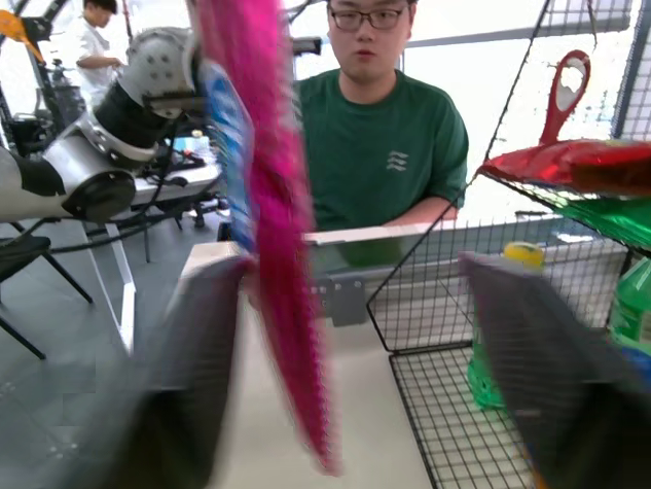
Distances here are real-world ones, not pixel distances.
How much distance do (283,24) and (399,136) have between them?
861 millimetres

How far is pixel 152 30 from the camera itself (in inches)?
12.48

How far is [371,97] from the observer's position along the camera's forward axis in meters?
0.881

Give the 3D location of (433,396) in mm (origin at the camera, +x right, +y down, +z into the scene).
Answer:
(105, 147, 391)

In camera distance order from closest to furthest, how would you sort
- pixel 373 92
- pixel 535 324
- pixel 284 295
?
pixel 535 324 → pixel 284 295 → pixel 373 92

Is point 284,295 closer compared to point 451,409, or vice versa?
point 284,295

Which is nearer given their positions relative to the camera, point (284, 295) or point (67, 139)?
point (284, 295)

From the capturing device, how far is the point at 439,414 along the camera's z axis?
371 mm

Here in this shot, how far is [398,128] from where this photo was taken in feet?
2.955

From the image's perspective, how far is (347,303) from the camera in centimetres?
48.4

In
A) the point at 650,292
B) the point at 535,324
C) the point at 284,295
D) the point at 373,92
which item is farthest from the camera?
the point at 373,92

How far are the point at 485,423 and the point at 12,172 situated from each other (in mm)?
463

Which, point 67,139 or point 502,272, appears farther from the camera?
point 67,139

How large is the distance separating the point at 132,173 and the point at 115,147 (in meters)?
0.034

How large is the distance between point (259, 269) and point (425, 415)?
0.324 m

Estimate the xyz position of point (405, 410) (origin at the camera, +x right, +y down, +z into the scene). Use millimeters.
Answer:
(75, 155, 377)

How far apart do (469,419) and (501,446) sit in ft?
0.111

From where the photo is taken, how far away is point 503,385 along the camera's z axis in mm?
79

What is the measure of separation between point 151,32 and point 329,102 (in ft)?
2.026

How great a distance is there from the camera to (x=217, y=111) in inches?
4.02

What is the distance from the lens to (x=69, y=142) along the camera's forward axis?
35.7cm

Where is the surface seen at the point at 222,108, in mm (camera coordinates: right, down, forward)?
(-25, -33, 99)

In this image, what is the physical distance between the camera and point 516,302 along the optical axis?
79mm
